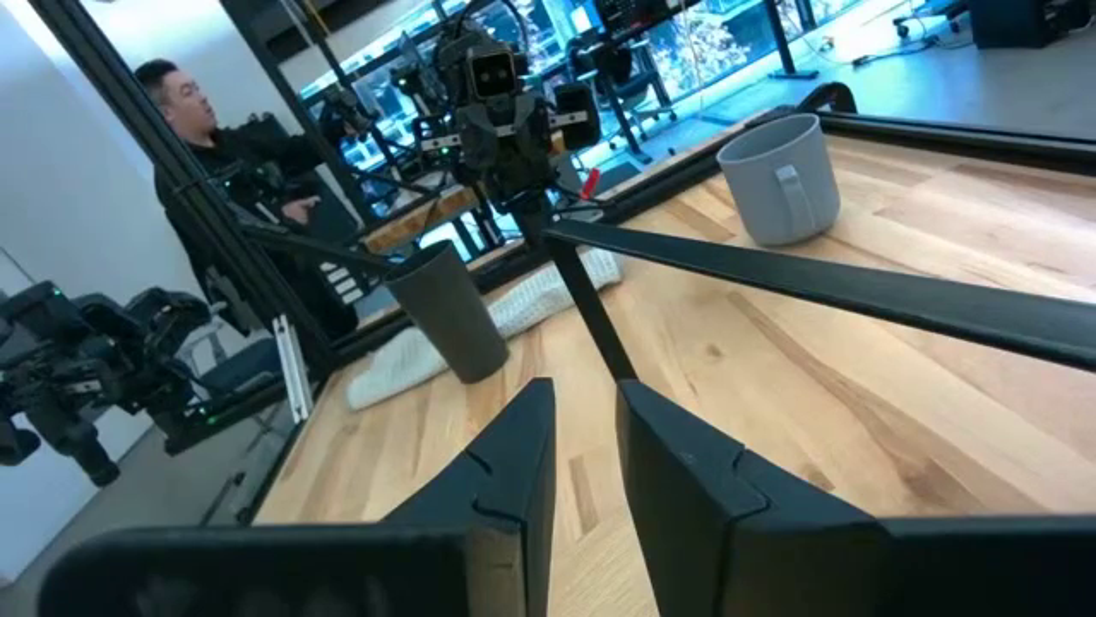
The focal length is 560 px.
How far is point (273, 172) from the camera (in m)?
1.995
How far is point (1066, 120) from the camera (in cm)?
203.7
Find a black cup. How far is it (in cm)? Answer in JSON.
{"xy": [432, 285], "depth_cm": 50.4}
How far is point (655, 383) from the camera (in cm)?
41.6
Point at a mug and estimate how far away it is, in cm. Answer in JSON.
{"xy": [774, 160], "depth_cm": 44.6}
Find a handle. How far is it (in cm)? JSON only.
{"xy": [800, 211], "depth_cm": 45.9}
